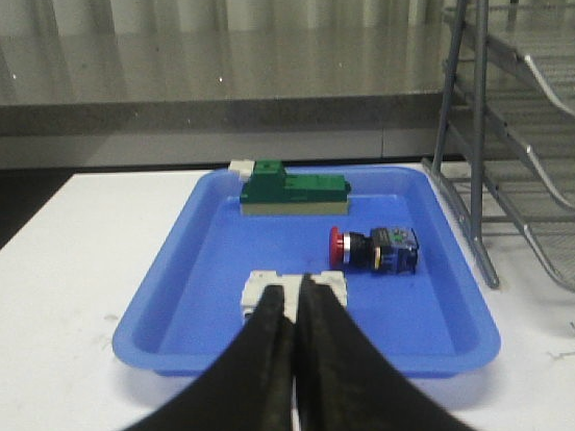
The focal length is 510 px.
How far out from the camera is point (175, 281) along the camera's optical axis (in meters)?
0.435

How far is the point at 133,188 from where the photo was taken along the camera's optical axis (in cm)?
65.2

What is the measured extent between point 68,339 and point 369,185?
0.352 meters

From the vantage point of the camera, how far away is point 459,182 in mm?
594

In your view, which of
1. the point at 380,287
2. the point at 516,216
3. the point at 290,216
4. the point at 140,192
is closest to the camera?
the point at 516,216

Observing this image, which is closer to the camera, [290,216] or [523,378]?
[523,378]

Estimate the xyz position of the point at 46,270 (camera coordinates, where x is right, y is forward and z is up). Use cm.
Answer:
(-22.8, 49.4, -5.2)

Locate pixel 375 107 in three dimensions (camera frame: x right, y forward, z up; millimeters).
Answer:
(114, 654, 139)

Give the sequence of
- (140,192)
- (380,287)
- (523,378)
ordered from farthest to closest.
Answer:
(140,192)
(380,287)
(523,378)

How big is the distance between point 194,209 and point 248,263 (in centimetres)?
8.9

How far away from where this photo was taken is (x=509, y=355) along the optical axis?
0.364 meters

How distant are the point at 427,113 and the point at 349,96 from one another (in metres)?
0.105

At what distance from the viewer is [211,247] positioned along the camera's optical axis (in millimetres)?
510

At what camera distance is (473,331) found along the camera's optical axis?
1.148 ft

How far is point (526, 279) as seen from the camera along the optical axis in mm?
444

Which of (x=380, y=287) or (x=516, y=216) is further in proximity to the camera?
(x=380, y=287)

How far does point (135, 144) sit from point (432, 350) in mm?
484

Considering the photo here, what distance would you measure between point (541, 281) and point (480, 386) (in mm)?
145

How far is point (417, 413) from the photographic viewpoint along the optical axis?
0.228ft

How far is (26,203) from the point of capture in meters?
0.735

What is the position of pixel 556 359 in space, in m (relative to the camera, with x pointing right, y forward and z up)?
(0.189, 0.358, -0.101)

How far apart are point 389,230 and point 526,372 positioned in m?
0.162
